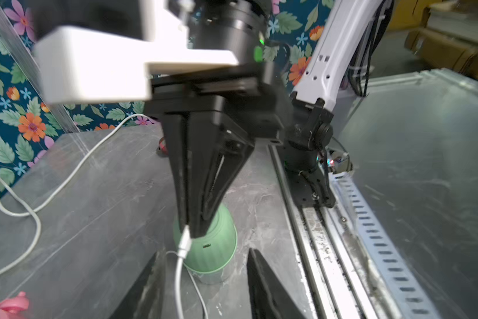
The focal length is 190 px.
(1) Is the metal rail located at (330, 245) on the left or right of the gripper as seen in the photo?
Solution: Right.
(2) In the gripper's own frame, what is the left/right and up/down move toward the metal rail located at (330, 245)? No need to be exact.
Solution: 8 in right, 7 in down.
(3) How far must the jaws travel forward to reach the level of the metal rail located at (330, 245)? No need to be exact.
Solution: ~6 in.
